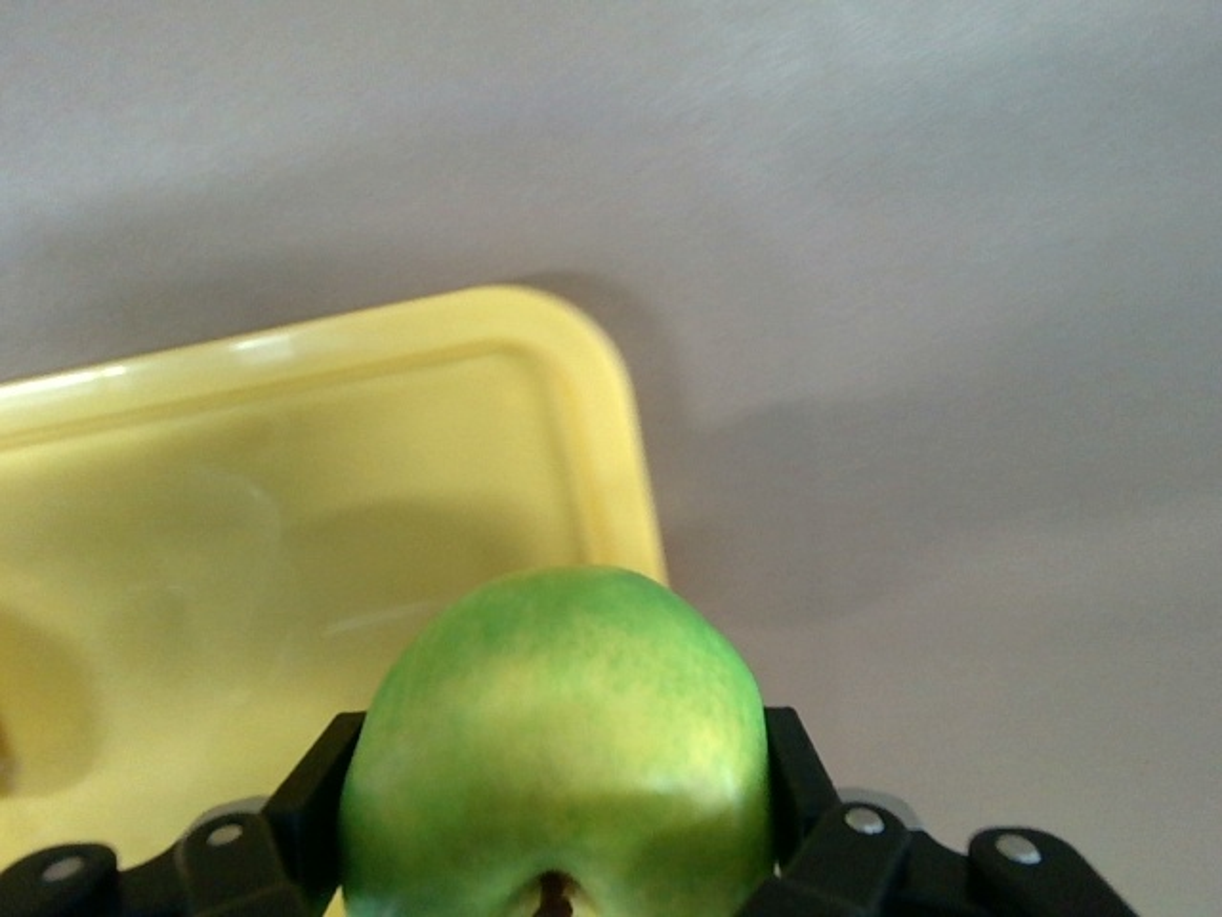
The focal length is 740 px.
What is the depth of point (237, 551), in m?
0.254
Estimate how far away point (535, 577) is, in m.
0.141
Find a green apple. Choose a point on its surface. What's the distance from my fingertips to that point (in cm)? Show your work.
Where the fingertips would meet: pixel (566, 730), depth ≈ 16.4 cm
Green apple: pixel (562, 755), depth ≈ 10.9 cm
Ahead = object depth − fingertip depth = 10.9 − 16.4 = -5.5 cm
Right of the fingertips ≈ 0.3 cm
Down from the fingertips ≈ -1.6 cm
Distance = √(ahead² + right² + down²) = √((-5.5)² + 0.3² + (-1.6)²) = 5.7 cm
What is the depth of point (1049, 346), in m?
0.238
